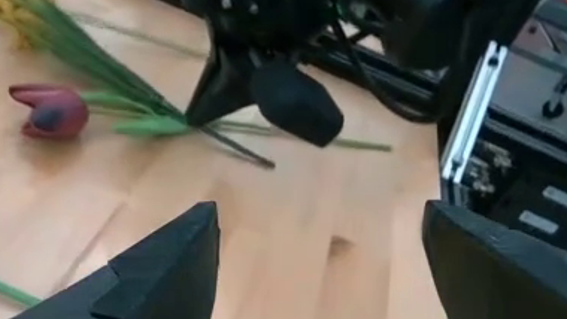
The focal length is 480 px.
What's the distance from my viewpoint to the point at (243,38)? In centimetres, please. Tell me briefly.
The point at (243,38) is at a depth of 31.8 centimetres.
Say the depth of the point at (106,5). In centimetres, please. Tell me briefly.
The z-distance from the camera to the point at (106,5) is 50.6 centimetres.
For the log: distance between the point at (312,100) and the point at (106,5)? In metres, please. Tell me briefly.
The point at (312,100) and the point at (106,5) are 0.325 metres apart.
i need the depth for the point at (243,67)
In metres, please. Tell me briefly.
Along the camera's viewing axis, the point at (243,67) is 0.328 metres out.
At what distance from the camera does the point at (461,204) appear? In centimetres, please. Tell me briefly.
The camera is separated from the point at (461,204) by 45.6 centimetres.
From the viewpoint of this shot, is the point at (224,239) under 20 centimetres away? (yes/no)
no
